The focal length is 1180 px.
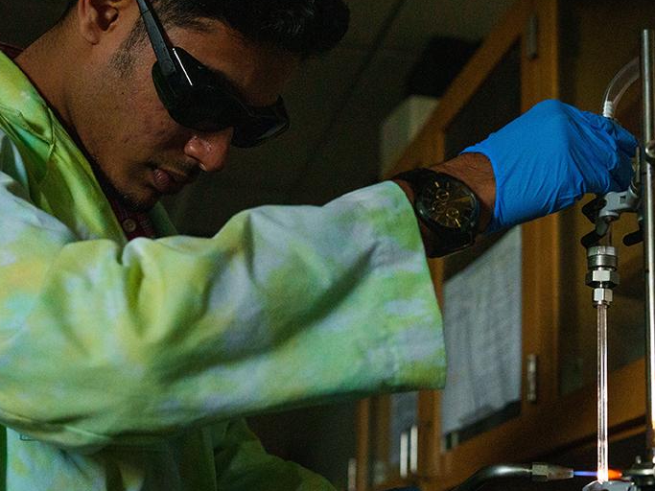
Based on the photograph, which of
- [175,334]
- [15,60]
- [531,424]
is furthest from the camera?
[531,424]

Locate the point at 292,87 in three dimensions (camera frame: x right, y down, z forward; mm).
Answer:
(-86, -394, 2966)

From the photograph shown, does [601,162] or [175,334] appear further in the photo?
[601,162]

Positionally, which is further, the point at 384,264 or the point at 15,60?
the point at 15,60

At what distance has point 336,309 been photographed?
0.77 meters

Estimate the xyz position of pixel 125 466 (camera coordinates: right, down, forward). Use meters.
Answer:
(-0.16, 0.17, 0.93)

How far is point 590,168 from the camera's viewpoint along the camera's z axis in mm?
944

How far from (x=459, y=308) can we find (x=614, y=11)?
731mm

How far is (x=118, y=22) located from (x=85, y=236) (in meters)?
0.23

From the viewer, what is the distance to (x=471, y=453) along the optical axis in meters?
2.00

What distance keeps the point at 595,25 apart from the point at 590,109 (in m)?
0.12

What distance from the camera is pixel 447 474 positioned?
213 cm

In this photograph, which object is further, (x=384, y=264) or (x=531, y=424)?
(x=531, y=424)

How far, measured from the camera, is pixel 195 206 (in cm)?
380

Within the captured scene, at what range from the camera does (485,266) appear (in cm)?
206

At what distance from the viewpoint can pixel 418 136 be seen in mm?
2494

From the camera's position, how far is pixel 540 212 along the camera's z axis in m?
0.89

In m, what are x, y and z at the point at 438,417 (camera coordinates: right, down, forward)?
(0.21, 0.33, 2.25)

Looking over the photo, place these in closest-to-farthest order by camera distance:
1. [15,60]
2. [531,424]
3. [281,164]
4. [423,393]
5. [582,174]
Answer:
[582,174]
[15,60]
[531,424]
[423,393]
[281,164]

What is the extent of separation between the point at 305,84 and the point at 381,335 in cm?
225

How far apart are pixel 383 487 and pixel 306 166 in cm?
121

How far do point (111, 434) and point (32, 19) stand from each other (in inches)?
87.7

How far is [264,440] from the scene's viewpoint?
185 inches
